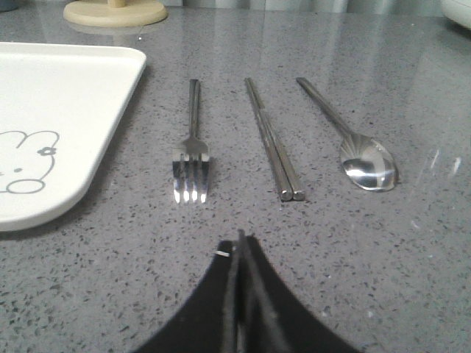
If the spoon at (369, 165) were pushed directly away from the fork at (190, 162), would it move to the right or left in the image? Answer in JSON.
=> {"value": "right"}
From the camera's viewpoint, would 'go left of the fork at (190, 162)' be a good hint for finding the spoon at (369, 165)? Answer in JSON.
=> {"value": "no"}
